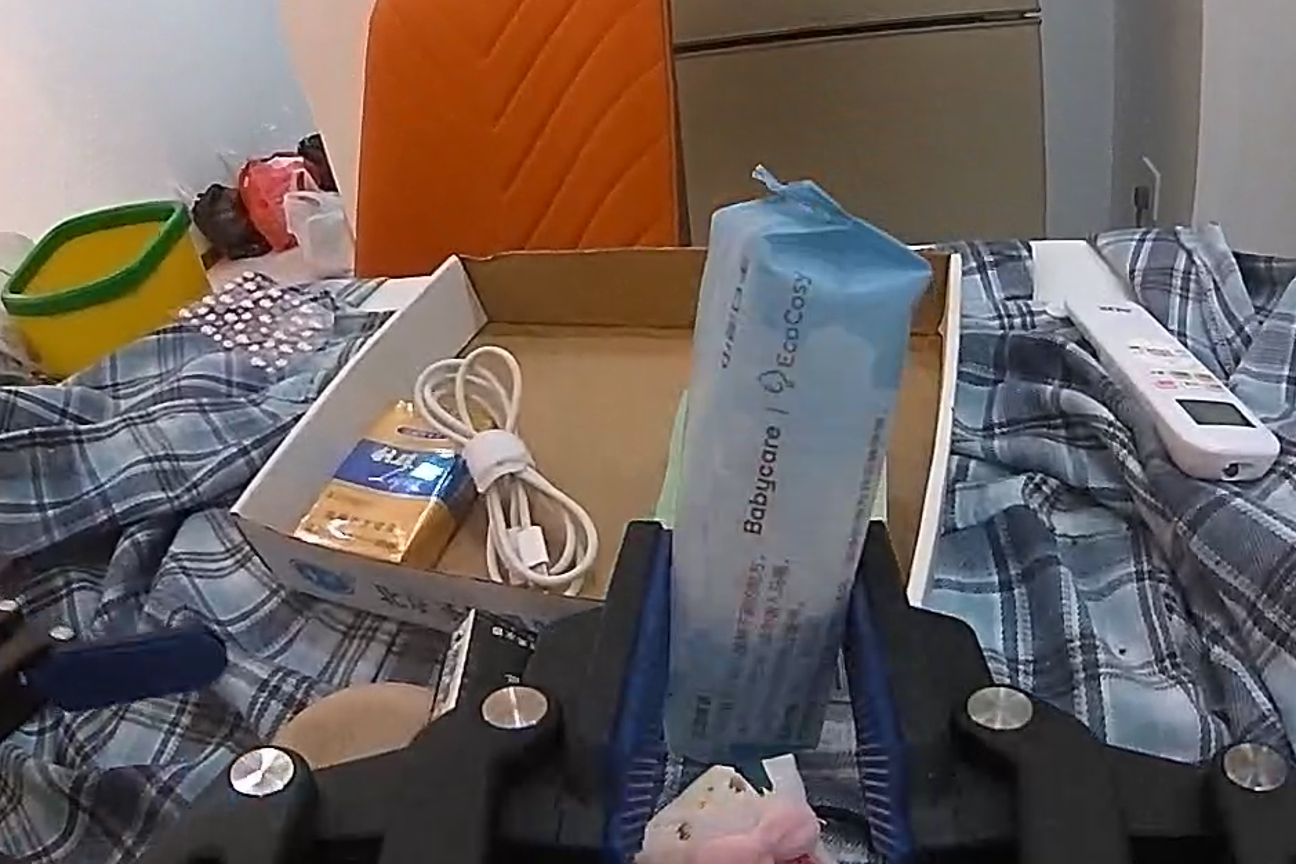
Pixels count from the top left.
From the camera's view, would pushing the white remote on its right side make it slide toward the tissue pack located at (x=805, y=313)?
yes
To slide the tissue pack until it touches the white remote, which way, right or left, must the tissue pack be pushed as seen in the image?
right
Starting at the camera, which would the arm touch after the shorter straight move, the white remote or the tissue pack?
the tissue pack
